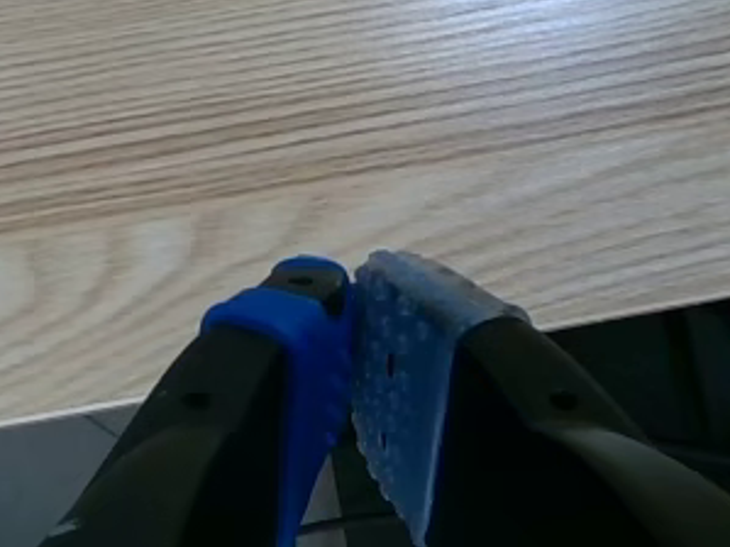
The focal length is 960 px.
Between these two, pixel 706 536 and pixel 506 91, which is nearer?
pixel 706 536

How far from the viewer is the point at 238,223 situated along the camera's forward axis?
0.620ft

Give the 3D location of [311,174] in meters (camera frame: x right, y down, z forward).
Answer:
(-0.011, -0.020, 0.192)

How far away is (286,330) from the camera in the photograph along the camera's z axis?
0.103 meters

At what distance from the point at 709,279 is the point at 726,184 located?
0.020 m

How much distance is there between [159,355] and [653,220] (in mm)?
101

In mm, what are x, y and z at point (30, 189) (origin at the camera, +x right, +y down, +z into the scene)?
(-67, -17, 186)

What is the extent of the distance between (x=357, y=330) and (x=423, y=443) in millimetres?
20

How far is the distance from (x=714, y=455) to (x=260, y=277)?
28.5 centimetres

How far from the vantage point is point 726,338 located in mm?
421

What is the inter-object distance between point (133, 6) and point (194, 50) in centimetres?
1.6

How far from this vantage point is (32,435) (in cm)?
87.6

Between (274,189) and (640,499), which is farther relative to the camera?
(274,189)

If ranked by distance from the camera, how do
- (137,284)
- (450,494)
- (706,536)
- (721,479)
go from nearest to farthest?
(706,536) → (450,494) → (137,284) → (721,479)

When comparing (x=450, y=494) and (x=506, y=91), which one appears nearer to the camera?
(x=450, y=494)

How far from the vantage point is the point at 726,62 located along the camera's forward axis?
20.3cm

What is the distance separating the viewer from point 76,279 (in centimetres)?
18.4

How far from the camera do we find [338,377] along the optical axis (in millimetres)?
121

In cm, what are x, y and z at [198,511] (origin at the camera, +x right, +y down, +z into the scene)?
(-1.3, 1.9, 7.5)

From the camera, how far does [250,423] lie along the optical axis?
9.0cm

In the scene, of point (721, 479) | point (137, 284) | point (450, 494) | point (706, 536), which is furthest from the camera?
point (721, 479)

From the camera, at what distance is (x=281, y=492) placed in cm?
10.8

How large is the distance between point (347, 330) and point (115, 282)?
7.8 centimetres
